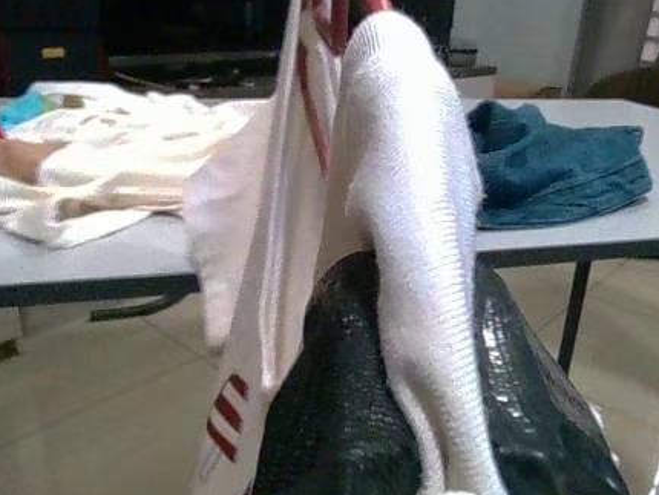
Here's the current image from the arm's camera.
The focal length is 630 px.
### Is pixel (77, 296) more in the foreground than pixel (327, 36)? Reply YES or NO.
NO

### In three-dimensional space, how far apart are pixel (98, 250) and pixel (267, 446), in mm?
406 millimeters

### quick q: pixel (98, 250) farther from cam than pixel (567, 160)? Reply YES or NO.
NO

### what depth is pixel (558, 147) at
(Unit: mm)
545 millimeters

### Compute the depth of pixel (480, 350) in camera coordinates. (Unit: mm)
66 millimeters

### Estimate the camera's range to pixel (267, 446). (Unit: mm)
66 millimeters

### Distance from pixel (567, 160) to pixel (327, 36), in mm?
424 millimeters

